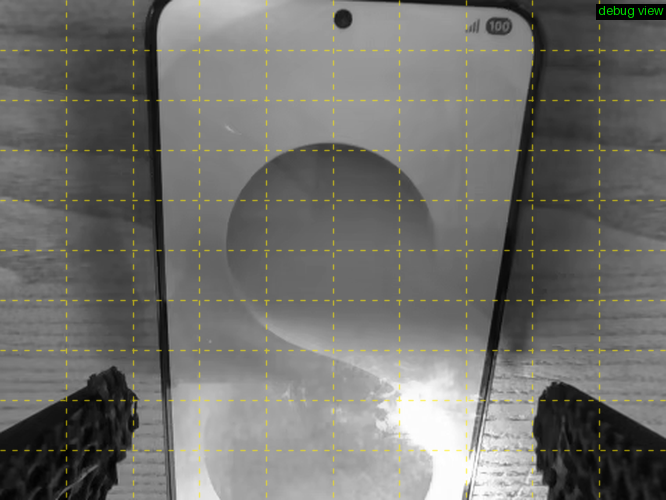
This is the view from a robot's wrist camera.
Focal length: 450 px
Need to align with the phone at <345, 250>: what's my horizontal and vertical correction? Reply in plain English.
Jog 0.1 in right and 1.2 in up.
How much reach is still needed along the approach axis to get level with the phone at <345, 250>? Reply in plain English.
0.5 in.
